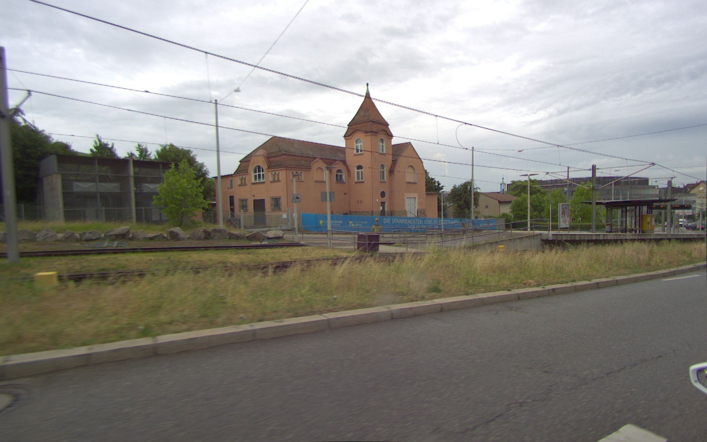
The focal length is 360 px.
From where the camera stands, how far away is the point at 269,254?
46.7 feet

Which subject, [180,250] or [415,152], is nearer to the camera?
[180,250]

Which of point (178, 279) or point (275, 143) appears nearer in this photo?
point (178, 279)

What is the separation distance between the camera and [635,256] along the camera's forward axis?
13.1 metres

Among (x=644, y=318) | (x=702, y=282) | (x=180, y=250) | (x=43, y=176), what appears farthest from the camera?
(x=43, y=176)

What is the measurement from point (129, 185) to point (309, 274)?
3989 cm

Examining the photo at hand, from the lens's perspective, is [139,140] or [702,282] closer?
[702,282]

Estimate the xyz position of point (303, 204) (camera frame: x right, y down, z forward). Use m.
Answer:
(-6.64, -2.28, 45.99)

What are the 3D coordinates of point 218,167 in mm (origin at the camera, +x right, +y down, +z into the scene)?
(-12770, -4993, 33650)

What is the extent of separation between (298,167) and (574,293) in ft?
130

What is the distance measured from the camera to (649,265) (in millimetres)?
12891

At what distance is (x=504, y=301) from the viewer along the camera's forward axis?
282 inches

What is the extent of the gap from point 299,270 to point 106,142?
5050 cm

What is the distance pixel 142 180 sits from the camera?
4135 centimetres

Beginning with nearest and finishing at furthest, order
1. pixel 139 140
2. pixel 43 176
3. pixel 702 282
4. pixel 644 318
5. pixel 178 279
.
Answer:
pixel 644 318
pixel 178 279
pixel 702 282
pixel 43 176
pixel 139 140

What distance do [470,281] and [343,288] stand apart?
10.1 ft

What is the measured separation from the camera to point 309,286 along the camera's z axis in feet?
24.2

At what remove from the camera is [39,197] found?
135 feet

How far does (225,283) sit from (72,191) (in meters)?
38.8

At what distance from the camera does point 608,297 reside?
7.91 metres

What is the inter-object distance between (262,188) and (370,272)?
40398mm

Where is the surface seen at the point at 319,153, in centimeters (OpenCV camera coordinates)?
(-507, -936, 5013)

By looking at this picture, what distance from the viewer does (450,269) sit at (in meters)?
8.97
